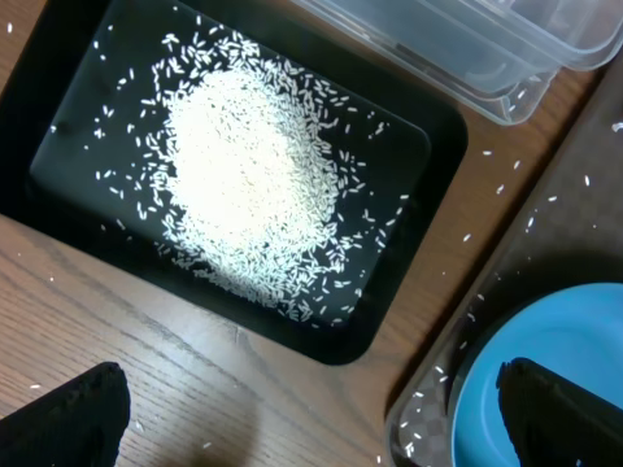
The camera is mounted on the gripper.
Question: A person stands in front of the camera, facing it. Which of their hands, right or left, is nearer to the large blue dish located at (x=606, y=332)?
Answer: left

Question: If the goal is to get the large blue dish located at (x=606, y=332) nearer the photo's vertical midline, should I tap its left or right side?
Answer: right

